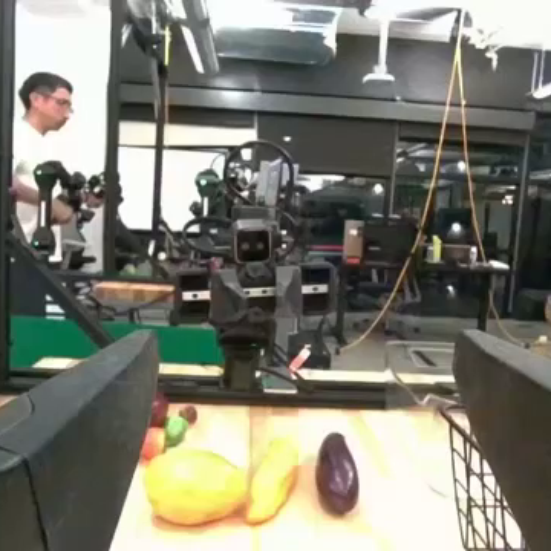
<question>Wrist camera view: which way, up or down, to aim the gripper at the yellow fruit seen at <193, 481>? Answer in JSON.</question>
<answer>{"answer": "down"}</answer>
<question>Relative to the hand, does the yellow fruit seen at <193, 481> fall on the left or right? Answer in JSON.</question>
<answer>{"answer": "left"}</answer>
<question>Along the approach axis only, how far from the fingertips to the yellow fruit seen at <193, 481>? In centimeters, please. Answer in JSON.</question>
<answer>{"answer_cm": 24.8}</answer>
